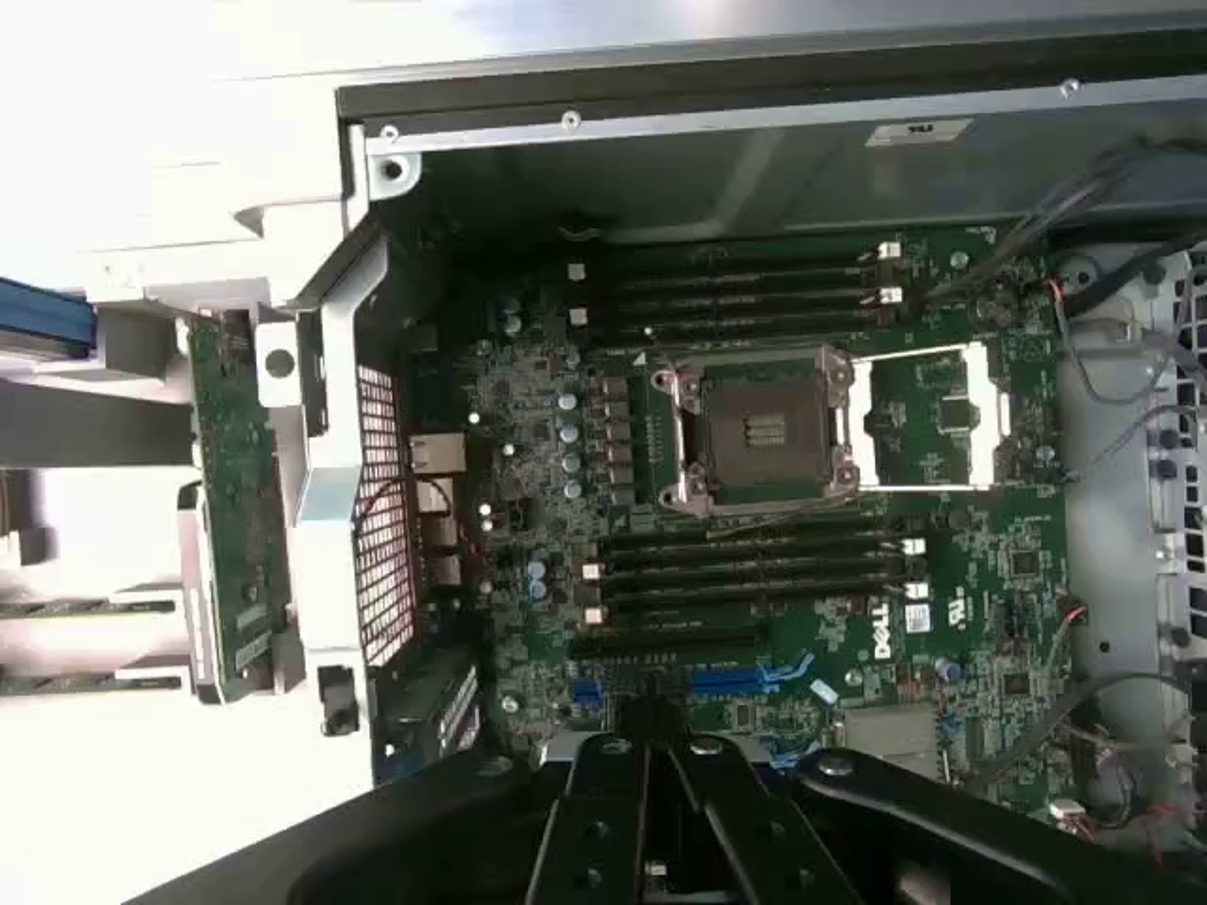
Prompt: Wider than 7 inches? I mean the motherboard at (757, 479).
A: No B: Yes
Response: B

